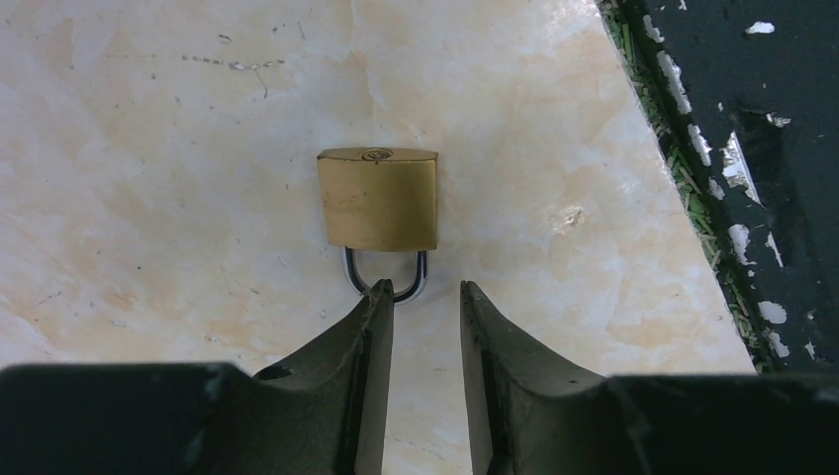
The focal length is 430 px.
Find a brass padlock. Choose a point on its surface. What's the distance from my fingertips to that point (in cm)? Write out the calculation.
Where the fingertips would meet: pixel (426, 293), depth ≈ 14.9 cm
Brass padlock: pixel (378, 198), depth ≈ 13.0 cm
Ahead = object depth − fingertip depth = 13.0 − 14.9 = -1.9 cm
Right of the fingertips ≈ -1.5 cm
Down from the fingertips ≈ -3.1 cm
Distance = √(ahead² + right² + down²) = √((-1.9)² + (-1.5)² + (-3.1)²) = 3.9 cm
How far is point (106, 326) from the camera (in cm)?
18.9
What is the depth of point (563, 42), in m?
0.116
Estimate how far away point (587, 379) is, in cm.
7.1
